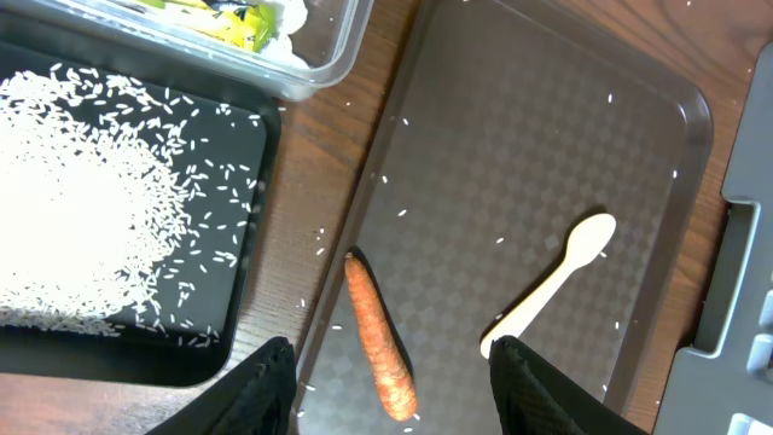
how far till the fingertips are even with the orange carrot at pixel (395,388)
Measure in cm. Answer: 12.9 cm
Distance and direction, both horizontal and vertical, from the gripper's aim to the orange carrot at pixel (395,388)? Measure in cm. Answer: 0.5 cm to the right / 16.2 cm down
